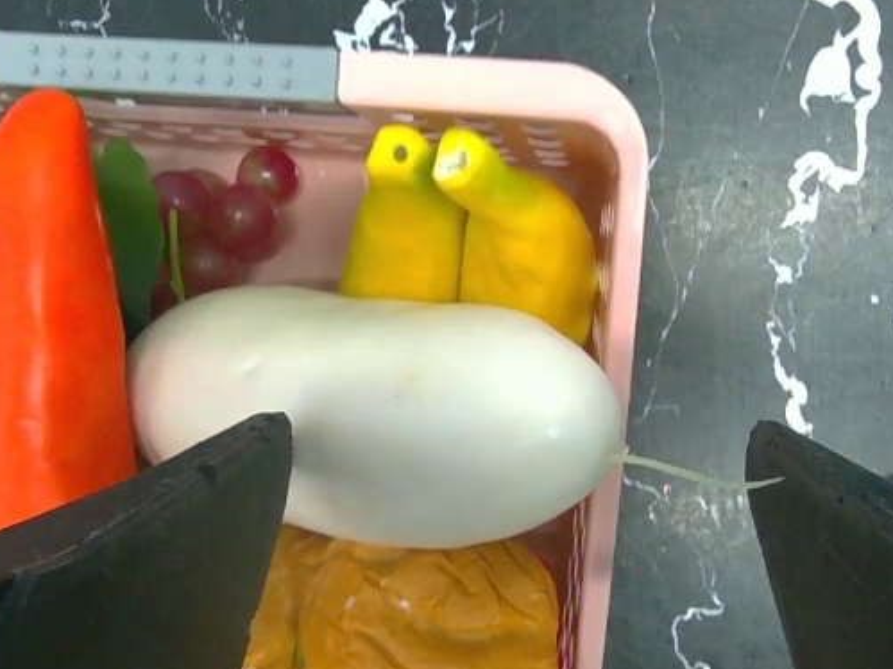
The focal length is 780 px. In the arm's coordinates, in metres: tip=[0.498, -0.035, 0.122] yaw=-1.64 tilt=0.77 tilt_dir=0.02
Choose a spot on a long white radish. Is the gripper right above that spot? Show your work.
Long white radish: pixel (394, 419)
Spot straight below the gripper: (516, 437)
Gap right in the image ≈ -0.022 m
Gap up in the image ≈ 0.003 m
Image right, in the arm's axes = (cos(yaw), sin(yaw)) = (cos(-1.64), sin(-1.64)) = (-0.069, -0.998)
Image up, in the arm's axes = (-sin(yaw), cos(yaw)) = (0.998, -0.069)
Move = gap right × image right + gap up × image up = -0.022 × (-0.069, -0.998) + 0.003 × (0.998, -0.069) = (0.005, 0.022) m
Target = tip + move = (0.498, -0.035) + (0.005, 0.022) = (0.503, -0.013) m
Distance to move = √(0.005² + 0.022²) = 0.023 m
Lined up (within 0.02 m)? 0.023 ≥ 0.02, so no
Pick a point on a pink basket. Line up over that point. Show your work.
Pink basket: pixel (500, 79)
Spot straight below the gripper: (516, 437)
Gap right in the image ≈ -0.005 m
Gap up in the image ≈ 0.071 m
Image right, in the arm's axes = (cos(yaw), sin(yaw)) = (cos(-1.64), sin(-1.64)) = (-0.069, -0.998)
Image up, in the arm's axes = (-sin(yaw), cos(yaw)) = (0.998, -0.069)
Move = gap right × image right + gap up × image up = -0.005 × (-0.069, -0.998) + 0.071 × (0.998, -0.069) = (0.071, 0.000) m
Target = tip + move = (0.498, -0.035) + (0.071, 0.000) = (0.569, -0.035) m
Distance to move = √(0.071² + 0.000²) = 0.071 m
Lined up before moving (within 0.02 m)? 0.071 ≥ 0.02, so no
